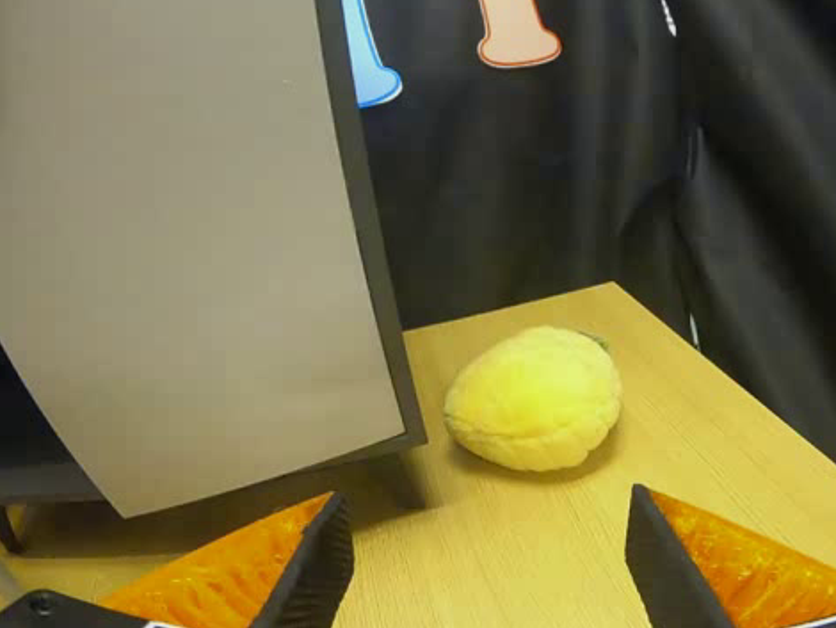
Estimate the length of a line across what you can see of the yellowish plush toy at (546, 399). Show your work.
Actual size ≈ 16.7 cm
Edges: (447, 399), (619, 399)
Size in pixels = 619 - 447 = 172 px
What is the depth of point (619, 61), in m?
0.90
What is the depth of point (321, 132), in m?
0.31
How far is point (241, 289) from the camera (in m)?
0.33
